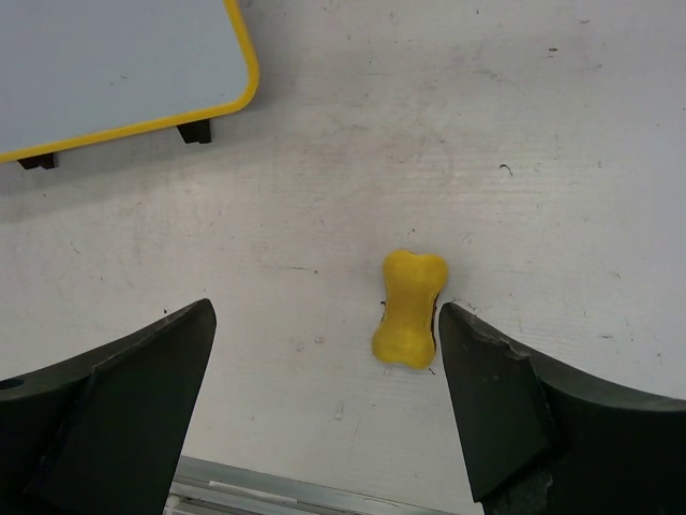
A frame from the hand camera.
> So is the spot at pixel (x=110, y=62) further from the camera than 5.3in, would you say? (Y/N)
Y.
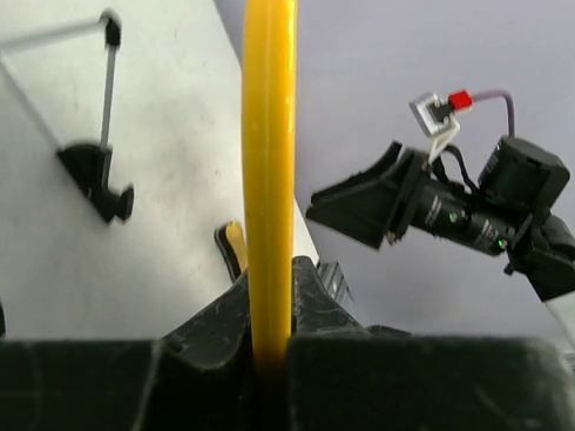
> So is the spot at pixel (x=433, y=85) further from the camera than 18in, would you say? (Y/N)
Y.
